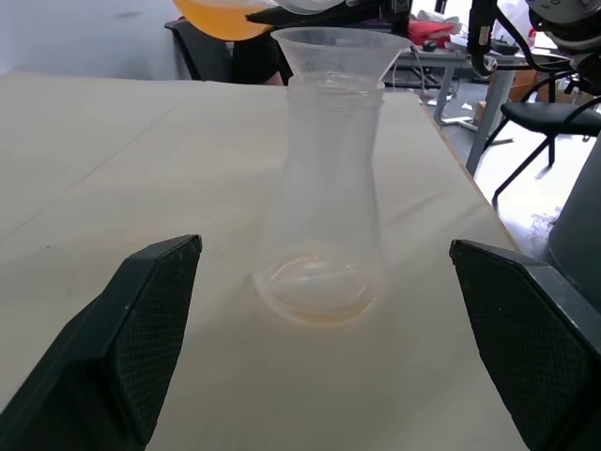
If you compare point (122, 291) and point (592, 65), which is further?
point (592, 65)

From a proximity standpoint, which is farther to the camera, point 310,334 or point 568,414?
point 310,334

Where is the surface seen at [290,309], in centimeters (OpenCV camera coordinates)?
(-0.5, 4.7, 21.3)

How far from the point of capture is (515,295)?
7.3cm

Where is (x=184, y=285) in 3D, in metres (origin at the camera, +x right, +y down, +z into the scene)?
(-0.027, 0.014, 0.087)

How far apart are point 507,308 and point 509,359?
0.010 meters

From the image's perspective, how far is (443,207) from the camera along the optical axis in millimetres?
336

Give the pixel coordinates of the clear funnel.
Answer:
(340, 52)

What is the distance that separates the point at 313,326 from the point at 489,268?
13.5cm

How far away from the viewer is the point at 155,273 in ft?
0.231

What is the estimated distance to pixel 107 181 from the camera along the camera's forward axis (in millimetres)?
348

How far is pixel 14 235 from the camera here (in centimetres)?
27.0

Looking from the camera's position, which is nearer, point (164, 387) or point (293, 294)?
point (164, 387)

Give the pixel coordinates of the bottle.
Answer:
(323, 217)

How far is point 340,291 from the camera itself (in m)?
0.223

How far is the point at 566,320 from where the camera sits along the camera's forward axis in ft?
0.200

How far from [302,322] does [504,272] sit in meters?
0.143

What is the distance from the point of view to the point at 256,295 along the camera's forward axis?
0.222 m

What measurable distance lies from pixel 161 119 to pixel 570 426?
1.760 ft
